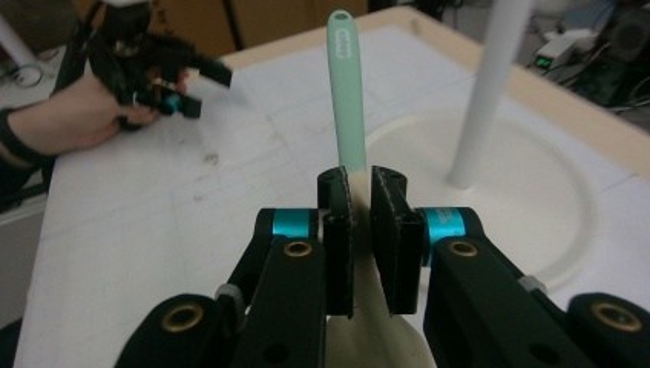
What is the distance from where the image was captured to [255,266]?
72 mm

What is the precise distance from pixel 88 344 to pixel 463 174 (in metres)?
0.308

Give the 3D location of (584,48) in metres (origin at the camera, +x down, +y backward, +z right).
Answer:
(-0.659, -1.611, 1.268)

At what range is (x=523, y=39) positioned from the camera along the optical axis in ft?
6.193

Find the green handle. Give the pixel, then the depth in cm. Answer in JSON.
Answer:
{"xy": [347, 85], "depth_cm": 12.1}

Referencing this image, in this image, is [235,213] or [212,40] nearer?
[235,213]

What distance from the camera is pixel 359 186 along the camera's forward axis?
10.6 centimetres

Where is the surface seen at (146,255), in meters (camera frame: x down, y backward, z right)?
(0.061, -0.281, -0.151)

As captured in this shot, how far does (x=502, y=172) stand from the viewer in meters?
0.292

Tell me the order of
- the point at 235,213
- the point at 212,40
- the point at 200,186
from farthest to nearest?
the point at 212,40
the point at 200,186
the point at 235,213

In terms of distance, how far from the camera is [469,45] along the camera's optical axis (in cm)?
50.7

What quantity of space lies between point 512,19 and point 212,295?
0.266 meters

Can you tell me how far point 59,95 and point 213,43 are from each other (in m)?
1.731

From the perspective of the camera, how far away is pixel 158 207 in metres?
0.317

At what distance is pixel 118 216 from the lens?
1.028ft

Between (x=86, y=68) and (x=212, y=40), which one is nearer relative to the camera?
(x=86, y=68)

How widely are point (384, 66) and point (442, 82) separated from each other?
84mm

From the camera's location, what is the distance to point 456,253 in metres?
0.065
